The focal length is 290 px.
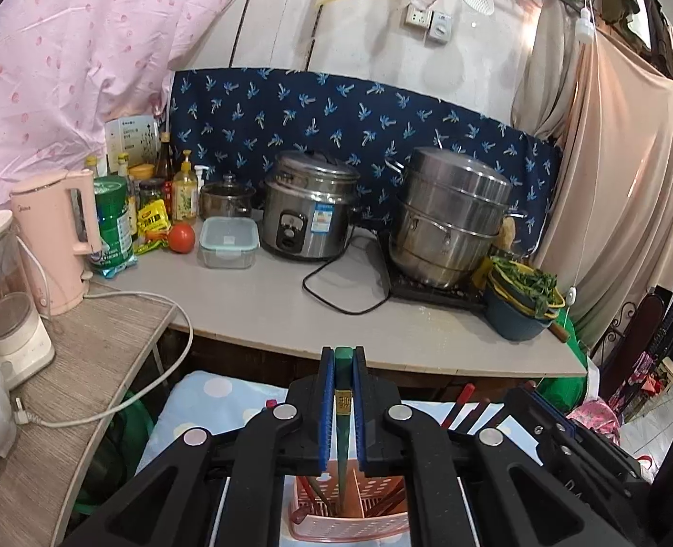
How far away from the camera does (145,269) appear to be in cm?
59.5

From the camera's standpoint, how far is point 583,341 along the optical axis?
976 millimetres

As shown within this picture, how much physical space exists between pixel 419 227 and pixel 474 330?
29.4 centimetres

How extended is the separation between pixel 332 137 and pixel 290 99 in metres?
0.189

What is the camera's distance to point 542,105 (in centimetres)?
77.3

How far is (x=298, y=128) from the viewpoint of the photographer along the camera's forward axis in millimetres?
862

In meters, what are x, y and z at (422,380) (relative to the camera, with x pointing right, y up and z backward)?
(0.226, -0.282, -0.715)

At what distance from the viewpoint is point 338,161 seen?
0.746 m

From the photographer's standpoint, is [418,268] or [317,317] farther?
[418,268]

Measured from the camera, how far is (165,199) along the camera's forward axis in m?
0.725

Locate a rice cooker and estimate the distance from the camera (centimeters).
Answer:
[311, 212], 69.6 centimeters

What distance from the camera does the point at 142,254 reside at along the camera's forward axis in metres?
0.639

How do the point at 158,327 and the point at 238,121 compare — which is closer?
the point at 158,327

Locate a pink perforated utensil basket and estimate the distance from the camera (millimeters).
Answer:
(349,525), 201 millimeters

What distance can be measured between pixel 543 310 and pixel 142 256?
99.5cm

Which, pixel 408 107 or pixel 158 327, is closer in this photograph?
pixel 158 327

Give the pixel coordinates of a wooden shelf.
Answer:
(56,389)

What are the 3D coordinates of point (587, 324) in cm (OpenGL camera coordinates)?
(115.6, -23.2, -96.7)

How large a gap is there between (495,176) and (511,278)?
24.7cm

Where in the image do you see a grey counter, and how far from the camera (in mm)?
[295, 312], 591 mm

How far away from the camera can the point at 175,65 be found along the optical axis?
2.328 feet

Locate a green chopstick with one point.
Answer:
(342,446)
